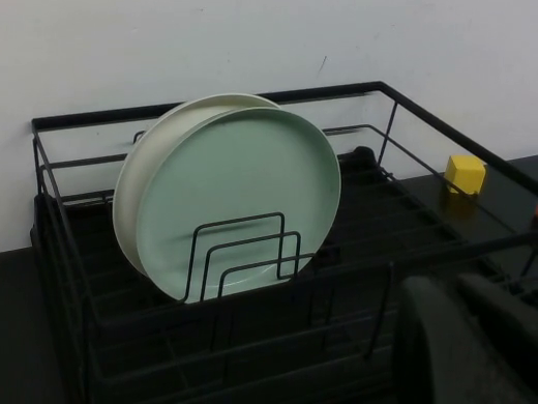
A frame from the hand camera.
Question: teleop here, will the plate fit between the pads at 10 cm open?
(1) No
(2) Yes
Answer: 1

